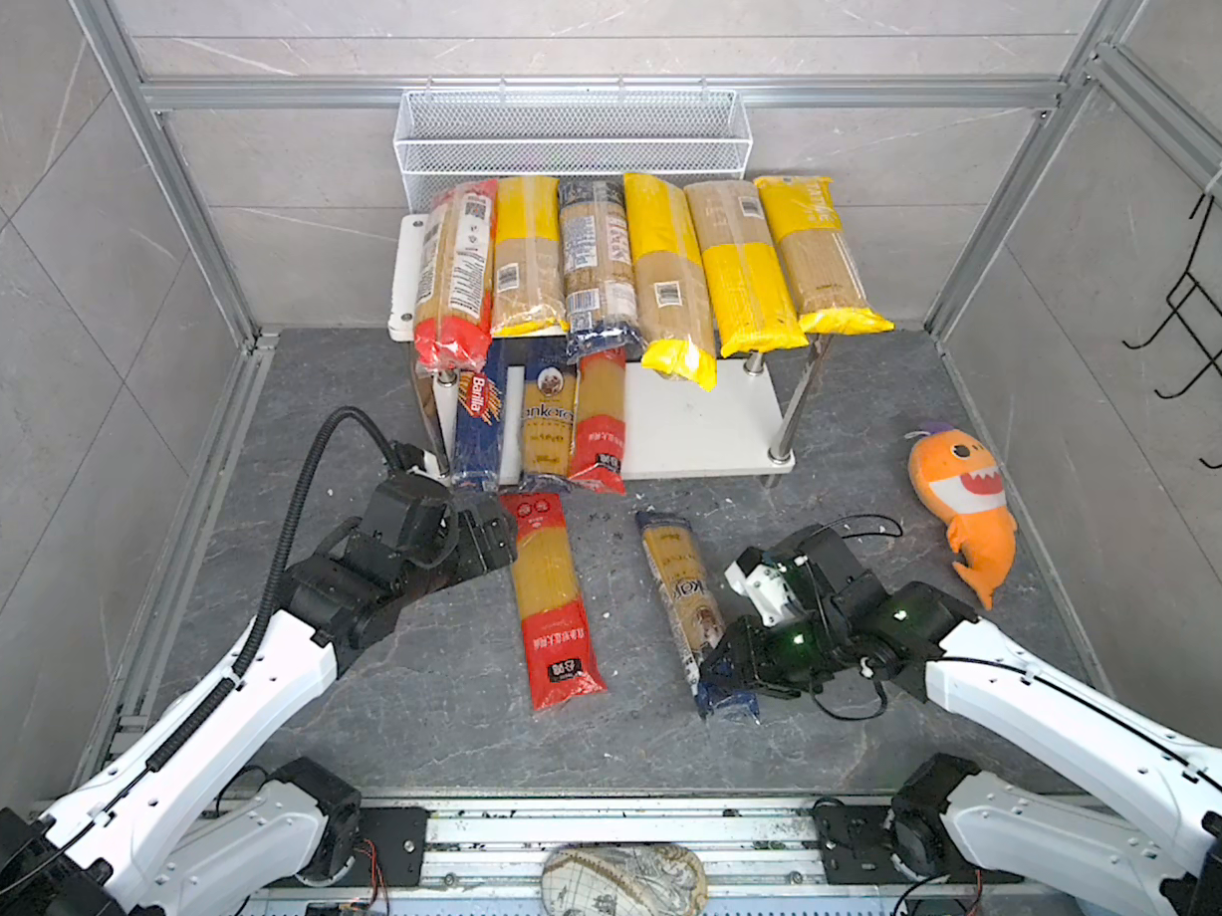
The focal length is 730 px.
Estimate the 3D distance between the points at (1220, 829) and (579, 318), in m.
0.569
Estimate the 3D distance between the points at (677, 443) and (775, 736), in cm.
37.3
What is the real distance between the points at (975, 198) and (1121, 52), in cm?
24.9
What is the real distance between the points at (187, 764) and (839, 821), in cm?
65.2
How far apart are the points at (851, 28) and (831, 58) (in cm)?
4.0
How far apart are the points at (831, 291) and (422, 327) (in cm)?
40.8
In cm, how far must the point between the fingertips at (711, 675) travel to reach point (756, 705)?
5.7
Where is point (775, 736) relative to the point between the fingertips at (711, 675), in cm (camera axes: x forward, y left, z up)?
3.5, -7.9, -8.3
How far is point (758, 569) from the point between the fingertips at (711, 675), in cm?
13.1
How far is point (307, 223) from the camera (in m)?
1.108
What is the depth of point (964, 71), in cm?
93.6
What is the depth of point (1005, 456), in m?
1.119
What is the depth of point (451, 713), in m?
0.836
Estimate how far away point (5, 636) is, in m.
0.737
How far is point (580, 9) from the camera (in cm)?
87.0
